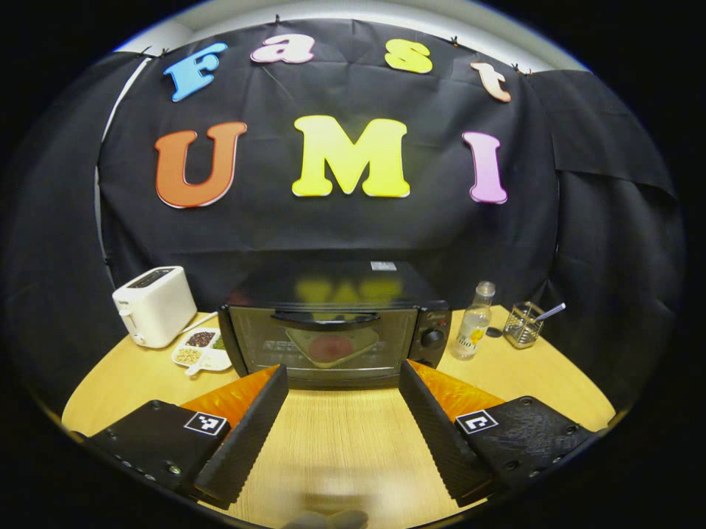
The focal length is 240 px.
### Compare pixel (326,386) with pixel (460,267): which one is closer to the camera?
Pixel (326,386)

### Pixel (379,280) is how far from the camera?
About 15.3 inches

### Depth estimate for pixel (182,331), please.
About 17.9 inches

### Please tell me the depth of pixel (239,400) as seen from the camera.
About 3.5 inches

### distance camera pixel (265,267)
About 24.6 inches

